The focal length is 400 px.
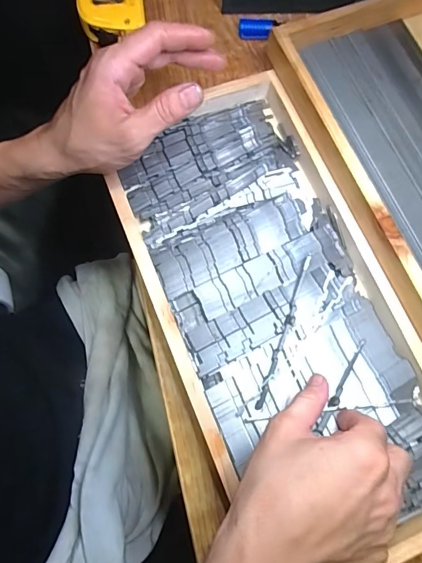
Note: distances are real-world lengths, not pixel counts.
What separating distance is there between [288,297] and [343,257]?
6.8 cm

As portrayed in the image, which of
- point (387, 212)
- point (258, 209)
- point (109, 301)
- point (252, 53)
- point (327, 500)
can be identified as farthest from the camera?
point (109, 301)

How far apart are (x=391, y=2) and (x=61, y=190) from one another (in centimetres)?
59.5

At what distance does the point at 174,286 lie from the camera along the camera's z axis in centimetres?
35.4

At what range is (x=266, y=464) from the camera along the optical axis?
0.250 metres

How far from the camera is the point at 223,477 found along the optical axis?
11.81 inches

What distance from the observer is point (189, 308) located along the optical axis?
1.150 ft

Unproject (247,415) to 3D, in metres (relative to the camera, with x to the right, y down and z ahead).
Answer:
(0.030, 0.109, 0.328)

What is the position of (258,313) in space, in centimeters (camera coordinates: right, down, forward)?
(4.1, 2.7, 34.7)

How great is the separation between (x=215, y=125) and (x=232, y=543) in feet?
1.150

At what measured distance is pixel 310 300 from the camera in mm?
351

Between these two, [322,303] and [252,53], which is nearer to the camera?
[322,303]

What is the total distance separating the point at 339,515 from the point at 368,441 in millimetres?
45

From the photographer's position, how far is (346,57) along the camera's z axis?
1.320 ft

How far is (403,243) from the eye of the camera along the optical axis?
1.070 feet

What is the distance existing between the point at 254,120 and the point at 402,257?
19.6 cm

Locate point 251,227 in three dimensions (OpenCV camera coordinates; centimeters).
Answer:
(3.7, -4.9, 36.7)

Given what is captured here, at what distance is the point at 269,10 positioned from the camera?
1.478 feet

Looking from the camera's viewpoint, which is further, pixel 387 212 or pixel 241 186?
pixel 241 186

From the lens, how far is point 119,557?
1.375 ft

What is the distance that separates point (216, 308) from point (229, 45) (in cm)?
30.3

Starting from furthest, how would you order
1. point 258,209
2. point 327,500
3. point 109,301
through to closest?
1. point 109,301
2. point 258,209
3. point 327,500

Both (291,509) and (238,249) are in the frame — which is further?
(238,249)
